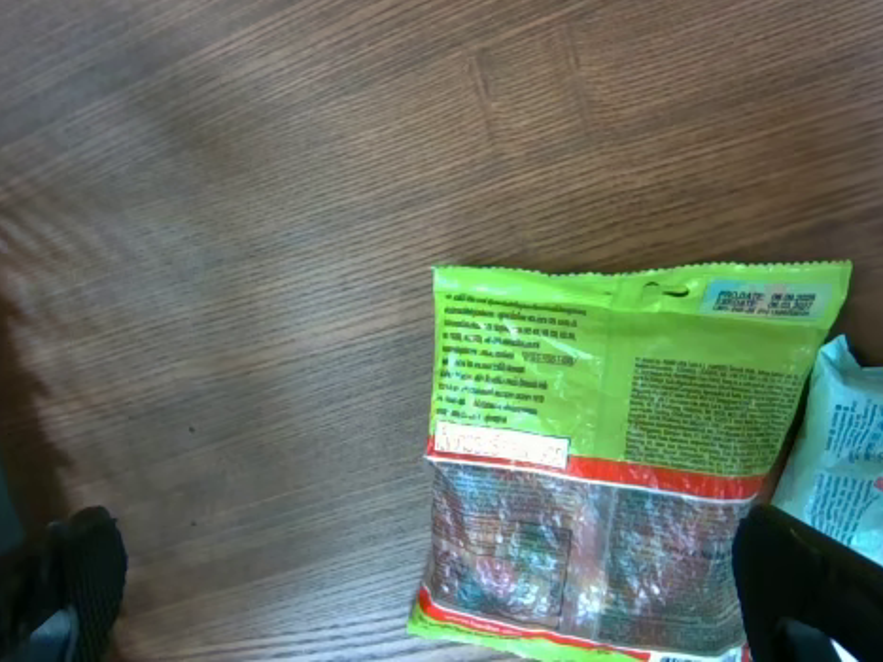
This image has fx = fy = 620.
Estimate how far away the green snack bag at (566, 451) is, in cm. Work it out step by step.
Real size ~ 12.2 cm
Edge pixels: (428, 441), (768, 467)
Size in the image = sqrt((768 - 428)**2 + (467 - 441)**2) = 341 px
Distance from the camera = focal length * real size / size in the image = 620 * 12.2 / 341 = 22.2 cm
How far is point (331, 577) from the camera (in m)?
0.277
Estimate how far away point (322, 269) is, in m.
0.260
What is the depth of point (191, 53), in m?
0.256
